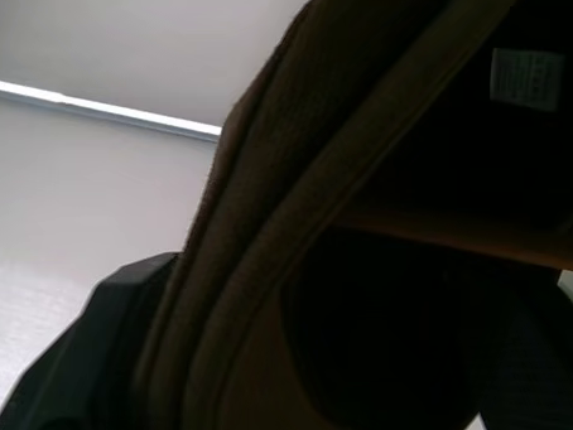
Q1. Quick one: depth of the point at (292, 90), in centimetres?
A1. Roughly 6.1 cm.

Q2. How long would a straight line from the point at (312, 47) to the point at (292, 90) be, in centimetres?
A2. Roughly 0.6 cm.

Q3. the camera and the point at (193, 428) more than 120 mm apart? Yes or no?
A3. No.

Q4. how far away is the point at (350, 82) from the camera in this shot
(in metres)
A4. Roughly 0.062 m.

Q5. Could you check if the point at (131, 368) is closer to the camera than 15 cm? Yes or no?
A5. Yes.

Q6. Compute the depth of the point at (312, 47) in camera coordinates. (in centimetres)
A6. Roughly 6.1 cm.

